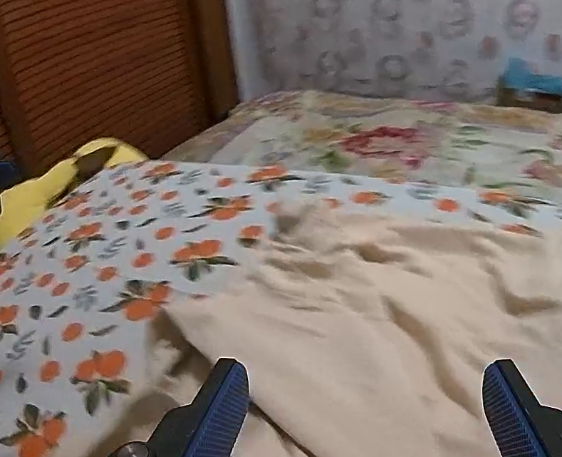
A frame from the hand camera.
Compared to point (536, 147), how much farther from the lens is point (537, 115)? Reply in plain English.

Around 15.7 cm, I think.

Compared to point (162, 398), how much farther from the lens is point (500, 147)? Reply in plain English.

Around 80.6 cm, I think.

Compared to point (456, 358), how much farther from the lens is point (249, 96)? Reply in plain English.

Around 222.9 cm, I think.

